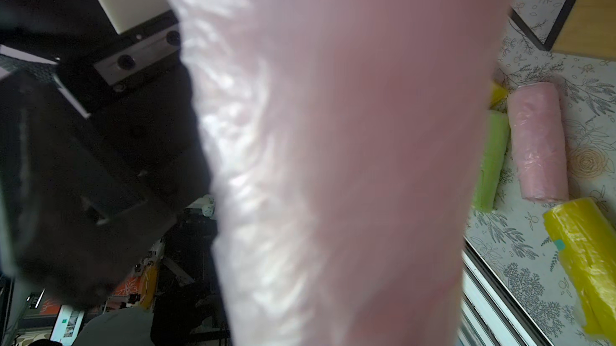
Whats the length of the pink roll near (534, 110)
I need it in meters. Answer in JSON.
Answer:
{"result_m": 0.144}
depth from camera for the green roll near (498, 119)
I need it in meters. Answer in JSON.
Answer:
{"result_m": 0.407}
